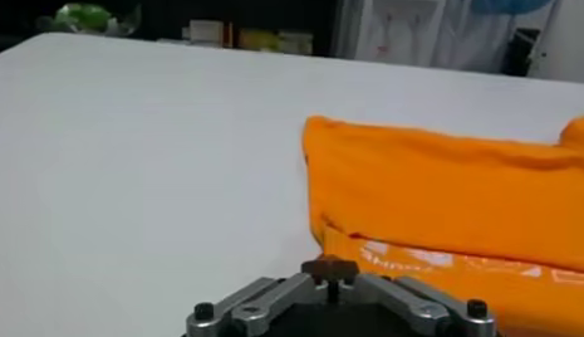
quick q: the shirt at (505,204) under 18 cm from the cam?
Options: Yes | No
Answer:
No
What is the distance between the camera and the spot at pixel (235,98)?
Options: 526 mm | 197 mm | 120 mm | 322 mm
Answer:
526 mm
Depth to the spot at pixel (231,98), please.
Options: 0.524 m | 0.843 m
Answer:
0.524 m
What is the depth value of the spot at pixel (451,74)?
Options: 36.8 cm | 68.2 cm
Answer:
68.2 cm
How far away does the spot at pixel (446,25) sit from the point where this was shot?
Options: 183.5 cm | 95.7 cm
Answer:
183.5 cm
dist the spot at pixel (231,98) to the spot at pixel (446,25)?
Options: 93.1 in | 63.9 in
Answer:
63.9 in
